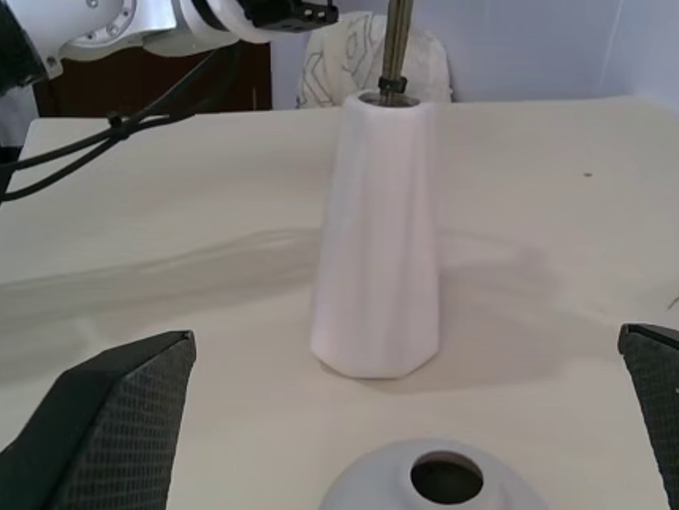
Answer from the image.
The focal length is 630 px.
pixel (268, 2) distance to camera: 30.8 cm
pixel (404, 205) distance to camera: 29.1 cm
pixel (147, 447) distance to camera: 8.0 cm
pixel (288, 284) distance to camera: 40.7 cm
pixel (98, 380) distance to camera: 7.5 cm
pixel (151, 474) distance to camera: 8.1 cm
